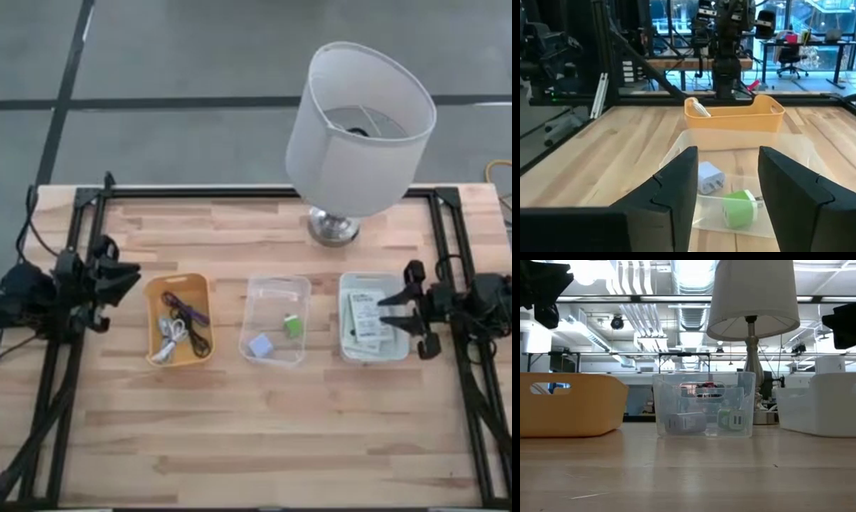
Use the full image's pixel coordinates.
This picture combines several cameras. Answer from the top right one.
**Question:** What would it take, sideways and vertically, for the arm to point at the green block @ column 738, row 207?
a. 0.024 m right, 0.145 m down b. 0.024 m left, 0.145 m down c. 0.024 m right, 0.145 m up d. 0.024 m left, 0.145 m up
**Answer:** a

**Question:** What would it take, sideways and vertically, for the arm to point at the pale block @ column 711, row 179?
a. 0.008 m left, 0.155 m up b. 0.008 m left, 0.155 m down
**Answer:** b

